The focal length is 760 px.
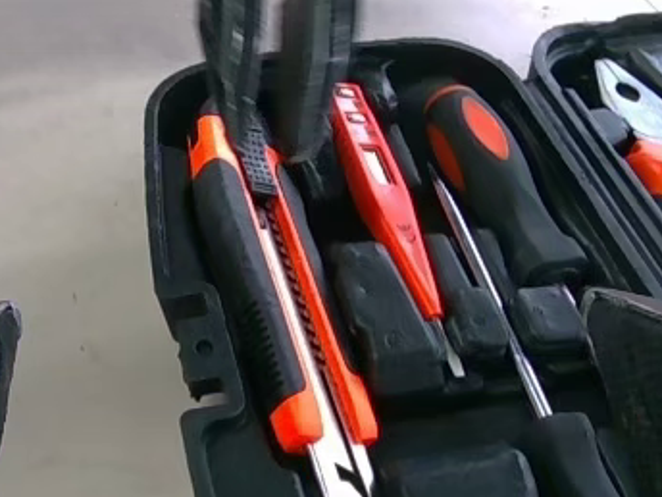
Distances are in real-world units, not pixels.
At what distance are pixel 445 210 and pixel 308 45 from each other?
0.224ft

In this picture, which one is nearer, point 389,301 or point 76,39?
point 389,301

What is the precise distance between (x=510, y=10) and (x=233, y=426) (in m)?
0.249

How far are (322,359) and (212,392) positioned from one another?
31 mm

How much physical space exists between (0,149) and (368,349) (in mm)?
156

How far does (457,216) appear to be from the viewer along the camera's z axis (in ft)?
0.799

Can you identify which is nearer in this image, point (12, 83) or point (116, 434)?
point (116, 434)

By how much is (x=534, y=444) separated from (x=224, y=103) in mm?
134

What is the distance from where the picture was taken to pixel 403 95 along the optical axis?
27.9cm

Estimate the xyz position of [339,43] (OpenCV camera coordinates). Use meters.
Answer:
(0.002, -0.066, 0.246)

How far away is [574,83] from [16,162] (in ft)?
0.682

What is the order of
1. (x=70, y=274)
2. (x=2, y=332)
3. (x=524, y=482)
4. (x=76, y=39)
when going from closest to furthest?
(x=2, y=332), (x=524, y=482), (x=70, y=274), (x=76, y=39)

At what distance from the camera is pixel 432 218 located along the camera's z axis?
0.819ft

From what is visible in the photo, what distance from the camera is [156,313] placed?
0.758 ft

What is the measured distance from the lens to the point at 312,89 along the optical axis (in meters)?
0.247

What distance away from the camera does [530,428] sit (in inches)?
8.14

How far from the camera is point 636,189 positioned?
0.816ft

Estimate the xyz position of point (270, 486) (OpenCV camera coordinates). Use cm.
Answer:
(-1.5, 5.7, 18.3)

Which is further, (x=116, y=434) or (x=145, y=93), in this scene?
(x=145, y=93)

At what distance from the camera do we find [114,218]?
0.822 feet

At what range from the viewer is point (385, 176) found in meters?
0.248

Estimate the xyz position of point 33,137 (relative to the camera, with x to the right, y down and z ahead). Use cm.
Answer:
(-11.1, -4.1, 27.1)

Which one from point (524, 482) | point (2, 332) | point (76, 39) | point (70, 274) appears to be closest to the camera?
point (2, 332)
